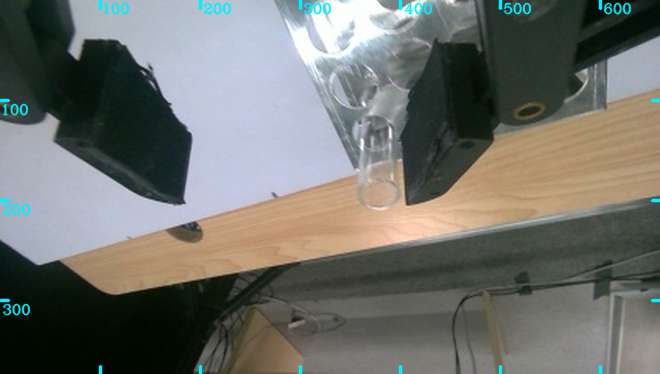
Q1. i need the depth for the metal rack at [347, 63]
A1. approx. 0.131 metres

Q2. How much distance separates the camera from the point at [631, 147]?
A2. approx. 0.227 metres

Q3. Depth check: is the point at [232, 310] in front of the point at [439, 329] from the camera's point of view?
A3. yes

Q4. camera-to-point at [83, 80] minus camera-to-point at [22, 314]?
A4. approx. -0.831 metres

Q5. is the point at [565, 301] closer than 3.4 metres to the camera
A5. yes

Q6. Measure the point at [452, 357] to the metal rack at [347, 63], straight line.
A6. approx. 2.047 metres

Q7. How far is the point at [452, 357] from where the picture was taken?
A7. approx. 1.813 metres

